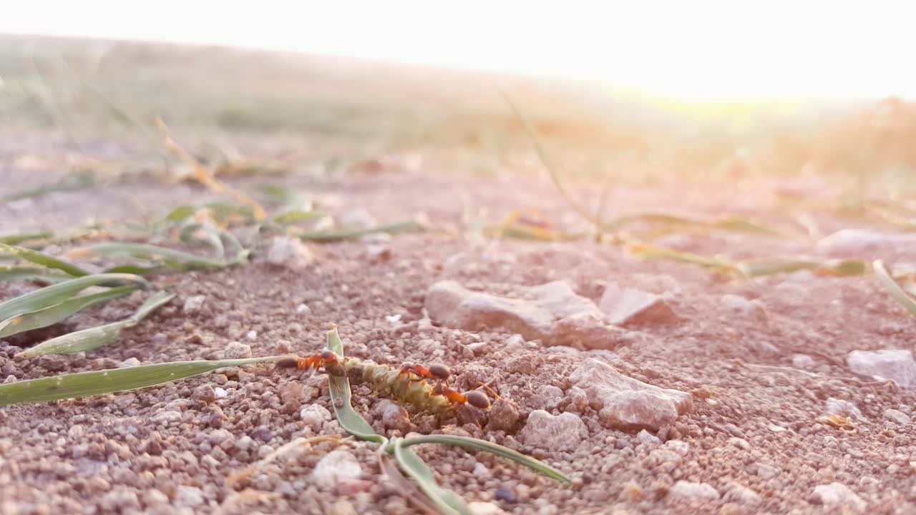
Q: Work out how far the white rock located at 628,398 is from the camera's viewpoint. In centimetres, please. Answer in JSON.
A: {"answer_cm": 13.3}
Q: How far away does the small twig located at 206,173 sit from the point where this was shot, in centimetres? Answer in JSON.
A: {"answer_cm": 22.7}
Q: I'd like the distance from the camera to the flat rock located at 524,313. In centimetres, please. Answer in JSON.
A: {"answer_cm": 16.1}
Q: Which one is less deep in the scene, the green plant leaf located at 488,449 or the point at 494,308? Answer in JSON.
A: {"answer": "green plant leaf located at 488,449"}
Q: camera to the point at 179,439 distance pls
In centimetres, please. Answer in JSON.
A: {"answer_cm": 12.5}
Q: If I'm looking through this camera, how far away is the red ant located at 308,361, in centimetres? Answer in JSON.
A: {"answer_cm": 13.8}
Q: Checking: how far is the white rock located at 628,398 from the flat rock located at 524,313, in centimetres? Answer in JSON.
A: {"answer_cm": 3.2}
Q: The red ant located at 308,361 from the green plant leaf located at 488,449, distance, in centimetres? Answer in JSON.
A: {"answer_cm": 3.0}
